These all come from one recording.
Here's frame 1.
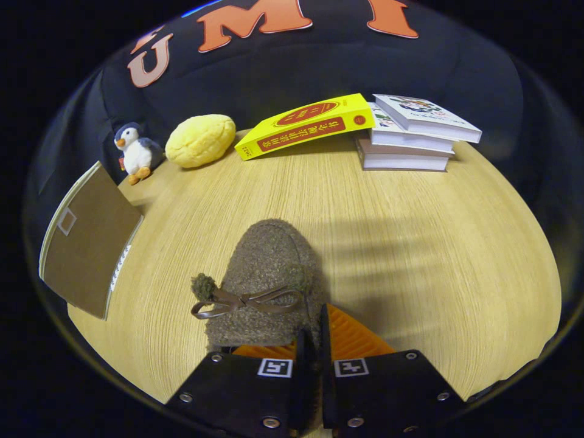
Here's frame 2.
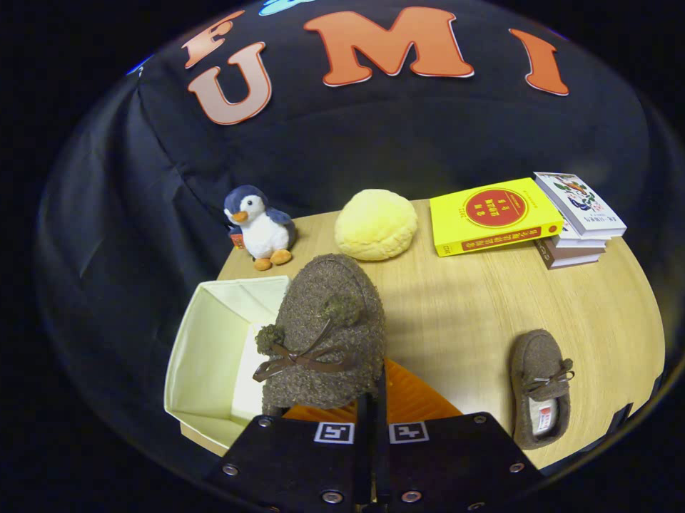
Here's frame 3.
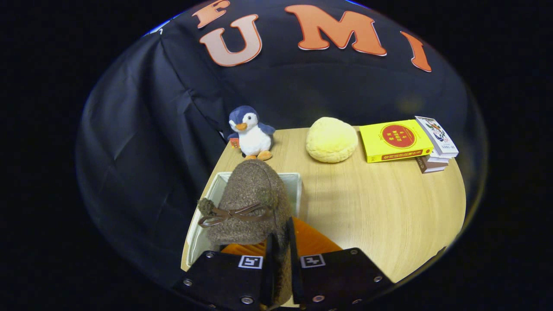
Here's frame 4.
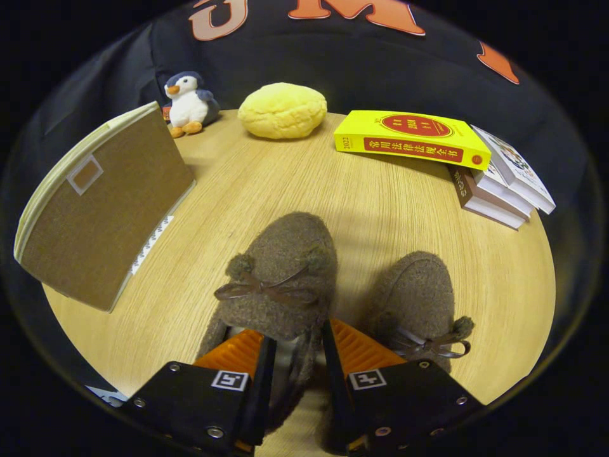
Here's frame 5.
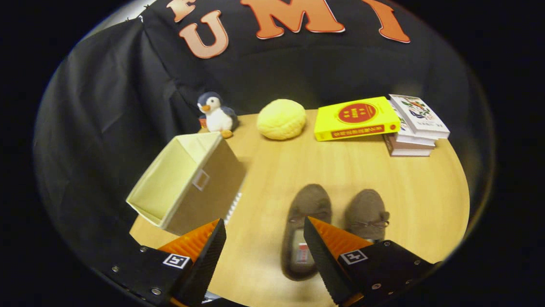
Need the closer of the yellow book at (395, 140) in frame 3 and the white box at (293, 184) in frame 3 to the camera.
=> the white box
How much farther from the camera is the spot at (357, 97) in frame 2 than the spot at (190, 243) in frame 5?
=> 35.5 centimetres
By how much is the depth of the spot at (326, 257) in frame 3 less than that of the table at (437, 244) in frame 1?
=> 11.1 centimetres
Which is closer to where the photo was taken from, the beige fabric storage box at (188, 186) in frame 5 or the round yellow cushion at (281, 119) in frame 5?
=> the beige fabric storage box
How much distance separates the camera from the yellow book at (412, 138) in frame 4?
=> 26.4 centimetres
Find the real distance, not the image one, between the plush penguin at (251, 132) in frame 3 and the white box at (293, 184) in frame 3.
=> 28.9 centimetres
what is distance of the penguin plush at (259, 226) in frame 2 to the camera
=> 51.2 centimetres
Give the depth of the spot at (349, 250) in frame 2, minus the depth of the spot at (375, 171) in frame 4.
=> 13.8 centimetres
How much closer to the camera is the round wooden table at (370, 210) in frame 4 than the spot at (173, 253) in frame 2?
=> 52.2 centimetres
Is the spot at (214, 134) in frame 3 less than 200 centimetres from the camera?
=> yes
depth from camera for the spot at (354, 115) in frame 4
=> 36.9 centimetres
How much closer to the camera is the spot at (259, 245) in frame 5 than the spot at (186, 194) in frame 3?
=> 44.6 centimetres
